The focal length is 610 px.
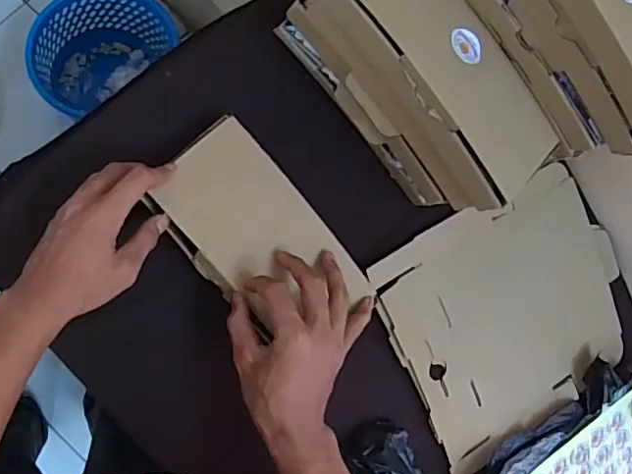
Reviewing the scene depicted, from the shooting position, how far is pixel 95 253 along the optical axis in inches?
16.15

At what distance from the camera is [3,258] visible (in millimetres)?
442

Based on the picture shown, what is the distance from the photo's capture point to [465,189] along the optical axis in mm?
482

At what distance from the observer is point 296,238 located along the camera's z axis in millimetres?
518

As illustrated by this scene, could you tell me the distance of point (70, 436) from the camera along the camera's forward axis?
3.823 feet

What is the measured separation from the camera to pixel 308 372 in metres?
0.438

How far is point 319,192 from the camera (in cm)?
53.8

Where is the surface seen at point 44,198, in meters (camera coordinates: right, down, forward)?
(-0.221, -0.039, 0.469)

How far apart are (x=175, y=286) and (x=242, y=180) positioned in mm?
116

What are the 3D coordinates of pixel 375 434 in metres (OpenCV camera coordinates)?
(0.063, 0.188, 0.571)

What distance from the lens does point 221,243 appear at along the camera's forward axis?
49.4 cm

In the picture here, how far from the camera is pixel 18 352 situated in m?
0.357

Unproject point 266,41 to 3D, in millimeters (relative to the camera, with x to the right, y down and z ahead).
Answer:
(-36, -182, 542)
